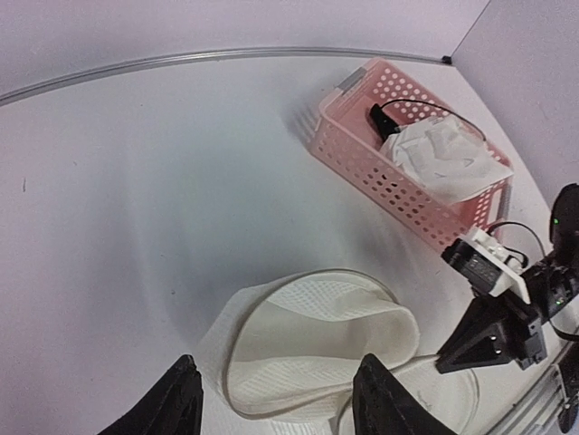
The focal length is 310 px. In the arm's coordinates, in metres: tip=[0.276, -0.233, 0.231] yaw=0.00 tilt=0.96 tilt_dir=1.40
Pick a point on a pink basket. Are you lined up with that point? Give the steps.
Pink basket: at (346, 142)
Where the gripper would land, going straight down: (227, 367)
Offset right in the image ≈ 0.120 m
Offset up in the image ≈ 0.250 m
Image right, in the arm's axes = (cos(yaw), sin(yaw)) = (cos(0.00), sin(0.00)) = (1.000, 0.000)
Image up, in the arm's axes = (-sin(yaw), cos(yaw)) = (0.000, 1.000)
Move = offset right × image right + offset up × image up = 0.120 × (1.000, 0.000) + 0.250 × (0.000, 1.000) = (0.120, 0.250) m
Goal = tip + move = (0.276, -0.233) + (0.120, 0.250) = (0.396, 0.017) m
Length of the move = √(0.120² + 0.250²) = 0.277 m
Lined up (within 0.02 m)? 0.277 ≥ 0.02, so no
